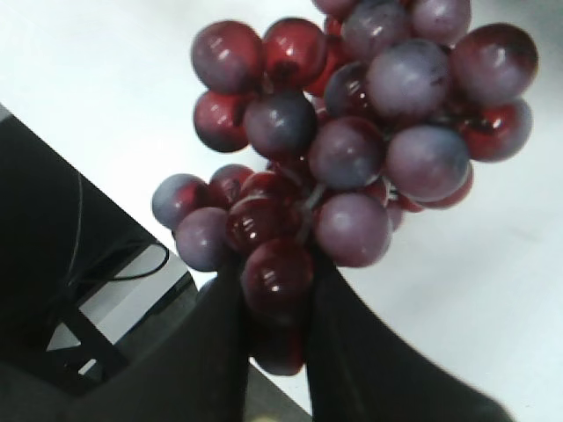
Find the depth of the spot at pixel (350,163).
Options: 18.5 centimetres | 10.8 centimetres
10.8 centimetres
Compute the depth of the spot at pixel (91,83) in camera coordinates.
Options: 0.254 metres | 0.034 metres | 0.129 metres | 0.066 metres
0.254 metres
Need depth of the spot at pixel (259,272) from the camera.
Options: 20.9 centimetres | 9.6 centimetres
9.6 centimetres
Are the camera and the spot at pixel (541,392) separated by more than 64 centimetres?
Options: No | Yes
No
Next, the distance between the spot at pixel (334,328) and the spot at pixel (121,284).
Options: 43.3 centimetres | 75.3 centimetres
75.3 centimetres
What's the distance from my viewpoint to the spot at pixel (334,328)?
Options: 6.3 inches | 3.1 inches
3.1 inches
